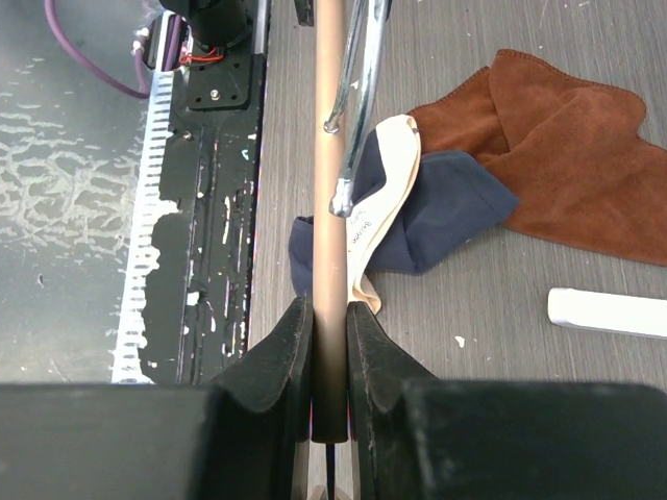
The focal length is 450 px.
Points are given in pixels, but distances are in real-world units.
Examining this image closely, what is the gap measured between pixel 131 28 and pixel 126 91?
0.091m

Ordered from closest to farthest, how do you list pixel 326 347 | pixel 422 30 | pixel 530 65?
1. pixel 326 347
2. pixel 530 65
3. pixel 422 30

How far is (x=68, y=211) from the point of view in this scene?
1.578ft

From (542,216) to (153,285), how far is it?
366mm

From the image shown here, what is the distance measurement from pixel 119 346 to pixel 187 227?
5.16 inches

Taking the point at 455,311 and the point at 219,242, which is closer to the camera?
the point at 455,311

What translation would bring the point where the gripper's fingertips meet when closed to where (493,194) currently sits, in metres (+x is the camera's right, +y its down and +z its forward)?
(0.126, -0.063, 0.201)

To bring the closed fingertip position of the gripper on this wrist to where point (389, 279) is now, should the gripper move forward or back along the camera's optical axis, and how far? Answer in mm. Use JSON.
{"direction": "forward", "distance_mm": 264}

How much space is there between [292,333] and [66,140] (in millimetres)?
514

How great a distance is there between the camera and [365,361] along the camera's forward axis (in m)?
0.090

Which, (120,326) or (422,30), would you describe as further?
(422,30)

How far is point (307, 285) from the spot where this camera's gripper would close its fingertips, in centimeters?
25.4

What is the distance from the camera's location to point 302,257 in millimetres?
410

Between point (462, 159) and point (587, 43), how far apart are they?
22.3 cm

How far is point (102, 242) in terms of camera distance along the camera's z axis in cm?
46.5

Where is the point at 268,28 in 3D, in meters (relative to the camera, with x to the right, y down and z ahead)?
(-0.073, -0.251, 0.512)

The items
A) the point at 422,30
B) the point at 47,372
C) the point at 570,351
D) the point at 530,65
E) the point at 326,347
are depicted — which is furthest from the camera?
the point at 422,30

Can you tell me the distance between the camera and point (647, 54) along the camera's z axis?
433 millimetres

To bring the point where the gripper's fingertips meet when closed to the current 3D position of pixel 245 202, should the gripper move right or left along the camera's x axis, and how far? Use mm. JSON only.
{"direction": "left", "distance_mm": 87}

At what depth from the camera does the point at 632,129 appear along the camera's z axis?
0.381 meters

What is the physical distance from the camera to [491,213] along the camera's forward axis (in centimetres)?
35.7

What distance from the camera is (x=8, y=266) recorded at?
47.4cm

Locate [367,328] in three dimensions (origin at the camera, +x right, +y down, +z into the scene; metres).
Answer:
(0.008, 0.020, 0.112)

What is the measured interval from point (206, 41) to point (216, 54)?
1.7 cm

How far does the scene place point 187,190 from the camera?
0.466 meters

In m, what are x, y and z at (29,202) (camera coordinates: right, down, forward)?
(-0.331, -0.052, 0.492)
